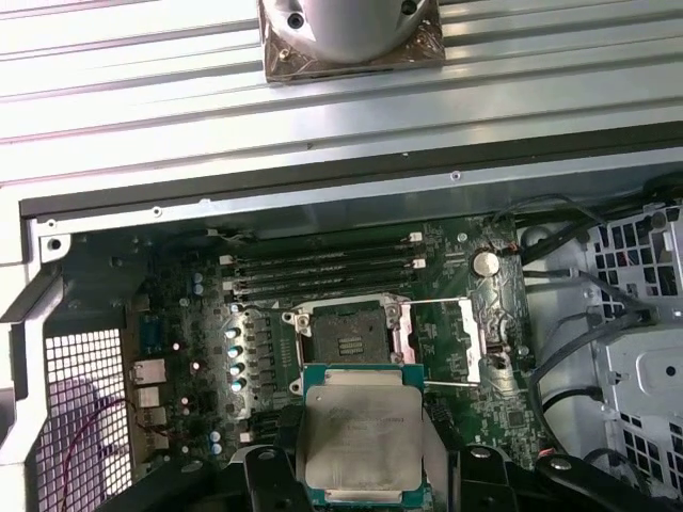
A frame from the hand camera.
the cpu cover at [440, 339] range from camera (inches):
13.1
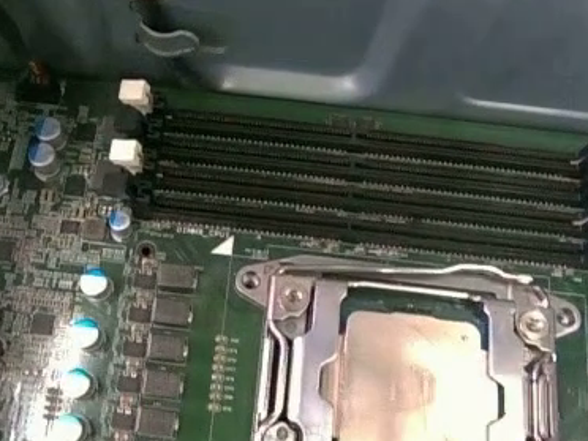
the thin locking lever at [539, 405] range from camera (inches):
7.0
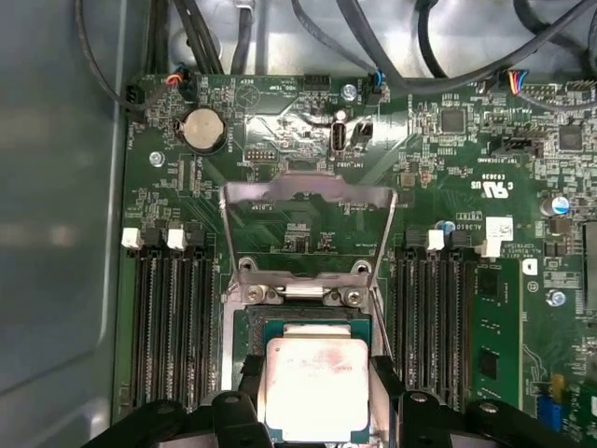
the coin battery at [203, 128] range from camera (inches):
7.0
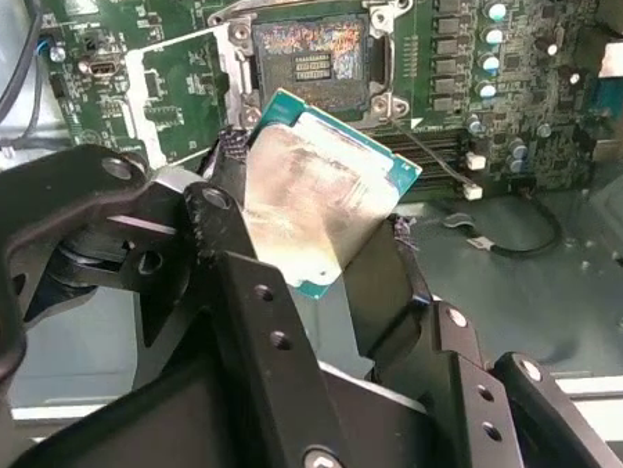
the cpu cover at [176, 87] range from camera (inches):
11.7
